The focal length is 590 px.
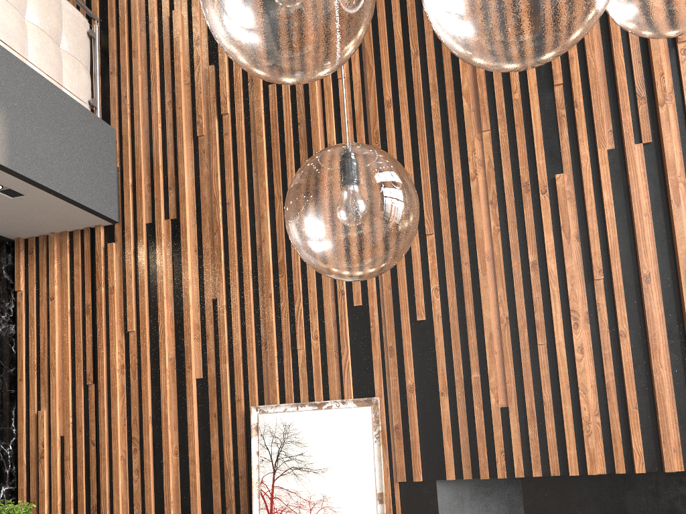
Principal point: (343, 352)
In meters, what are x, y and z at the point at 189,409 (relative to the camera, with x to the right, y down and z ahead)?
(-0.88, 0.33, 3.36)

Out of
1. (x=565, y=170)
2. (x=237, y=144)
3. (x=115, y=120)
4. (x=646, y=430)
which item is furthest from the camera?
(x=115, y=120)

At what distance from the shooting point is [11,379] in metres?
3.70

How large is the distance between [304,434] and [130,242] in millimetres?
1609

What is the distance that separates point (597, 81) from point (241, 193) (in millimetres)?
1987

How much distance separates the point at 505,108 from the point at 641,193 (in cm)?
82

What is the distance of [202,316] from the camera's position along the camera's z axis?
135 inches

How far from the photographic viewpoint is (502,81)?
10.2ft

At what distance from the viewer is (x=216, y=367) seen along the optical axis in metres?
3.39

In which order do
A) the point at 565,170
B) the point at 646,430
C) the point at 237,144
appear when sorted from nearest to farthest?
the point at 646,430, the point at 565,170, the point at 237,144

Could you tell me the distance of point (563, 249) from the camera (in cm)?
297

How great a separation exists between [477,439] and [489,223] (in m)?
1.12

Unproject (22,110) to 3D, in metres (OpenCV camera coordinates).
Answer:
(-1.60, -1.21, 2.92)

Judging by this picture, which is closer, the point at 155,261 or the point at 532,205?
the point at 532,205

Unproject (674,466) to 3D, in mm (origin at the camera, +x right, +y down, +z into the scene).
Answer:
(1548, 534, 2735)

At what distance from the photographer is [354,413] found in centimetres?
312

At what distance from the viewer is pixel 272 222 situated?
3.39 m

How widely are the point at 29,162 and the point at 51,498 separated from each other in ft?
6.47

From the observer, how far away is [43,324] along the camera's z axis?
3694 millimetres

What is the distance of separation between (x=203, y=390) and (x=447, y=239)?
1.61 meters

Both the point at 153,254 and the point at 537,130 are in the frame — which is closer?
the point at 537,130

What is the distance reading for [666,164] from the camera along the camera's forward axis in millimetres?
2854

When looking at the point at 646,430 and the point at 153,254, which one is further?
the point at 153,254
